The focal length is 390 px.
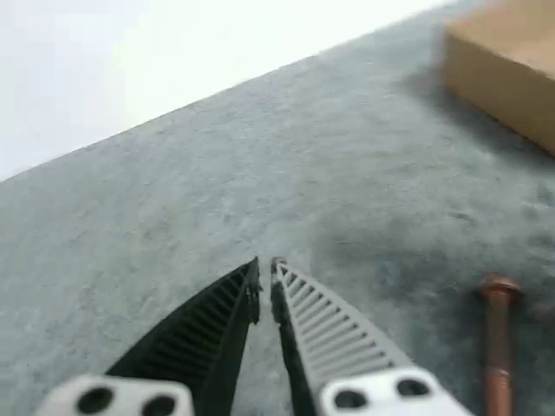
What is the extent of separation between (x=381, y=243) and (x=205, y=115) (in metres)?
0.26

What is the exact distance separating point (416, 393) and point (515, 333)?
0.456 ft

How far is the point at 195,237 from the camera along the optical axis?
0.951 feet

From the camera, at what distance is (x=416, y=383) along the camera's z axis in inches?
2.98

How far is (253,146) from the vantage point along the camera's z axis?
13.86 inches

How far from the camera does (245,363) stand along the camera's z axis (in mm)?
210

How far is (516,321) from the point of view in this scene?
0.19 meters

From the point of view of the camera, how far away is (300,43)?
43.8 centimetres

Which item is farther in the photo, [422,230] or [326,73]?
[326,73]

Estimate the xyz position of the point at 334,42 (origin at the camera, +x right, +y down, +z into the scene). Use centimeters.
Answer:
(6.5, -18.8, 44.5)

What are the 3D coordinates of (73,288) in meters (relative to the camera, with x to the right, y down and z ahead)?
(-0.151, 0.059, 0.290)

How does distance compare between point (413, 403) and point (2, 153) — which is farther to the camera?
point (2, 153)

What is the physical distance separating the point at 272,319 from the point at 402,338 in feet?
0.23

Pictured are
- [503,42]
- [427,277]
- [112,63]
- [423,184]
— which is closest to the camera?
[427,277]

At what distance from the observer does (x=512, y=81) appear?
254 mm

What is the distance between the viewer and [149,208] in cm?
33.2

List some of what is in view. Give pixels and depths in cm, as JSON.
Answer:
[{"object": "box", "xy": [512, 78], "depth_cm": 25.4}, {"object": "bolt", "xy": [496, 338], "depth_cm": 17.6}]

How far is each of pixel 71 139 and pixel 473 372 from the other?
0.45m
